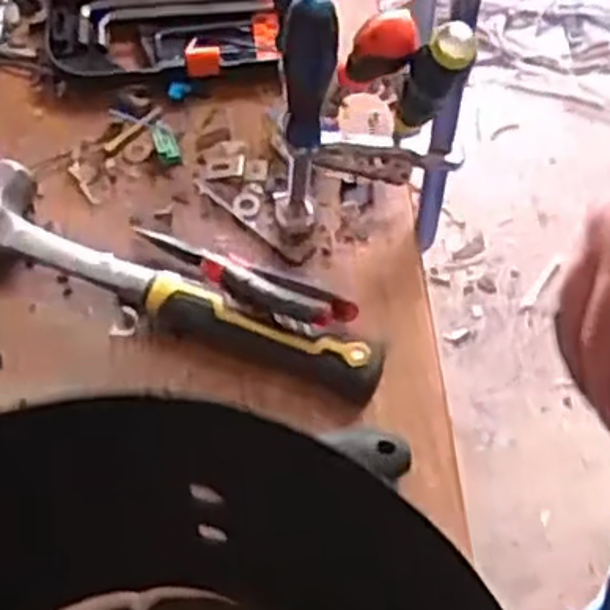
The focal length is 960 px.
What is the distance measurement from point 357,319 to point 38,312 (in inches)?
8.08

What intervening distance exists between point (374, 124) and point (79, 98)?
221mm

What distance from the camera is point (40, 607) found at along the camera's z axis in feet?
1.73

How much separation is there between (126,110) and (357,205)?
18.6 cm

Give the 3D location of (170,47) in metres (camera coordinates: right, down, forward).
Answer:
(-0.104, -0.199, 0.724)

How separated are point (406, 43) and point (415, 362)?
206mm

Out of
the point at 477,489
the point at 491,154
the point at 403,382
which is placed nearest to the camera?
the point at 403,382

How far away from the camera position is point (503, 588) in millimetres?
1148

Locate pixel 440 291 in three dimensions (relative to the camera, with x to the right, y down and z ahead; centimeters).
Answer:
(19.6, -2.1, 138.1)

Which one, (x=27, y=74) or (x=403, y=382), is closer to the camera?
(x=403, y=382)

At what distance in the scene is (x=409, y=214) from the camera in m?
0.66

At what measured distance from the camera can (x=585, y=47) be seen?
1.54 metres

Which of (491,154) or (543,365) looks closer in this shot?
(543,365)

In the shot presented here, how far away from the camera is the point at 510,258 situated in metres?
1.35

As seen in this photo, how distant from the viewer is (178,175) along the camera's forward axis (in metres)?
0.67

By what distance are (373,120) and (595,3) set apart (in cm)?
106.8

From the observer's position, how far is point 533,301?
1.36 metres

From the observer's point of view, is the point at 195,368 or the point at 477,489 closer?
the point at 195,368

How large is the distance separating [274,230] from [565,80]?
102.0 cm

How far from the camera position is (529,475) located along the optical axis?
1.25 metres

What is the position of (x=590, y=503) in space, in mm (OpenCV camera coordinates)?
(359, 246, 1239)

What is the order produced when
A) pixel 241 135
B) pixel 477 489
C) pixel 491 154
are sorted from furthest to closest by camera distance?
pixel 491 154 > pixel 477 489 > pixel 241 135

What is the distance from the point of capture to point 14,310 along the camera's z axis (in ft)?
2.05
